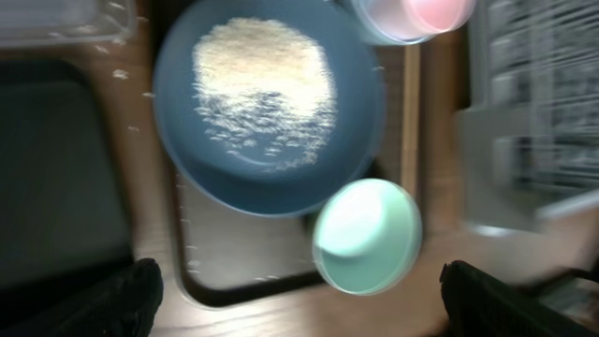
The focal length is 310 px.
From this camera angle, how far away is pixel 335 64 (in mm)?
309

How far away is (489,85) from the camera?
34.6cm

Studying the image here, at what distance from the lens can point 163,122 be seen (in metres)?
0.246

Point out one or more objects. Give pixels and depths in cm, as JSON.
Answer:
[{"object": "plate", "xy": [271, 160], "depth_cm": 31.2}]

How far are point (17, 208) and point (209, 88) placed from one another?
0.595 feet

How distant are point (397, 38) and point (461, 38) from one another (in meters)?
0.142

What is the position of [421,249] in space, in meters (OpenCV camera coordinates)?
(0.155, 0.104, 0.392)

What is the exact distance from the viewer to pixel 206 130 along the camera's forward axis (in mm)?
285

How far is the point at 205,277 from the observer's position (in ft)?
0.977

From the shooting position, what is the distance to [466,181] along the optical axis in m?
0.397

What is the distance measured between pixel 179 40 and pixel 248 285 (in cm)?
23.8

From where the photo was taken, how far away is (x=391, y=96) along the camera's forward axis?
356 millimetres

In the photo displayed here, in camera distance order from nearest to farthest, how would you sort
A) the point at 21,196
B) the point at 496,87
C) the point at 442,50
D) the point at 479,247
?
1. the point at 21,196
2. the point at 496,87
3. the point at 442,50
4. the point at 479,247

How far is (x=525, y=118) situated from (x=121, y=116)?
0.398 meters

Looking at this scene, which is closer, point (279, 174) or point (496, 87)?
point (279, 174)

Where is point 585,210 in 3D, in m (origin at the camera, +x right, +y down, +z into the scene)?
(0.484, 0.070, 0.514)

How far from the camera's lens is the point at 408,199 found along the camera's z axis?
1.121 ft

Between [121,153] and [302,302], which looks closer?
[121,153]
